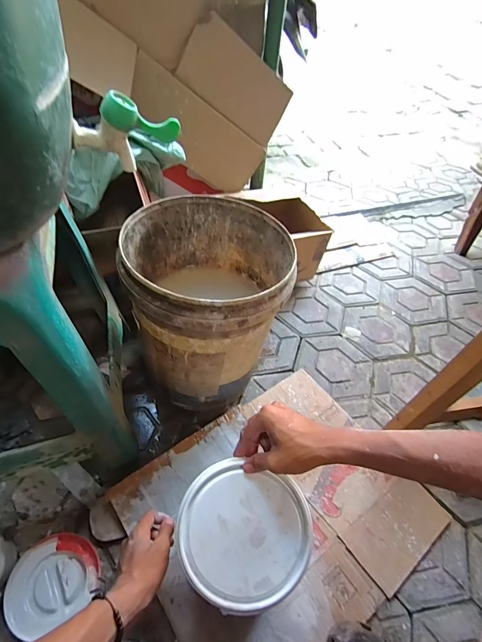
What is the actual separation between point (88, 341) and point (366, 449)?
77.2 centimetres

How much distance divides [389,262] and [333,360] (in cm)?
54.3

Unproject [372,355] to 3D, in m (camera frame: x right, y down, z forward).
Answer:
(0.364, 0.098, 0.946)

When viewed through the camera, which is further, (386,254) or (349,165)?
(349,165)

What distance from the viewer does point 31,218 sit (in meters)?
0.34

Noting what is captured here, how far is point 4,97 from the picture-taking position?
237mm

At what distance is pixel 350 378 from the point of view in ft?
2.91

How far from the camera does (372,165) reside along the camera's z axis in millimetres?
1878

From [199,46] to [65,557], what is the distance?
1.11 m

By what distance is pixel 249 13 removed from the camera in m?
0.83

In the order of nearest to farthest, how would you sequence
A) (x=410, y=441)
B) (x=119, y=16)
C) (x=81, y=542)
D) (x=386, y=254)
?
(x=410, y=441), (x=81, y=542), (x=119, y=16), (x=386, y=254)

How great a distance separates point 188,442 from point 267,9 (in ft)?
3.34

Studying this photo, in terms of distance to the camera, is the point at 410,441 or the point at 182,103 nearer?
the point at 410,441

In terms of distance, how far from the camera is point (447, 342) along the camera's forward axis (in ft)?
3.29

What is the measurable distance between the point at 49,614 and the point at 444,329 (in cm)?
114.6

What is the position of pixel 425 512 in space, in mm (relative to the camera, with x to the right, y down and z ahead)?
(368, 384, 672)

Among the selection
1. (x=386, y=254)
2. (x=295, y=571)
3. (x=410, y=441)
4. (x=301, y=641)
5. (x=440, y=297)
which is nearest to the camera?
(x=410, y=441)

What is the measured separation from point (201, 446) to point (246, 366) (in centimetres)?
19.5

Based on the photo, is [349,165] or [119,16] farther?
[349,165]

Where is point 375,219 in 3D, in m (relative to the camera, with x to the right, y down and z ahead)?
(0.555, -0.418, 1.432)

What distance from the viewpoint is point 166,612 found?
0.54 metres

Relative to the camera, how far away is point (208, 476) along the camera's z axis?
0.45m

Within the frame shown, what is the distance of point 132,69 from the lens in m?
0.74
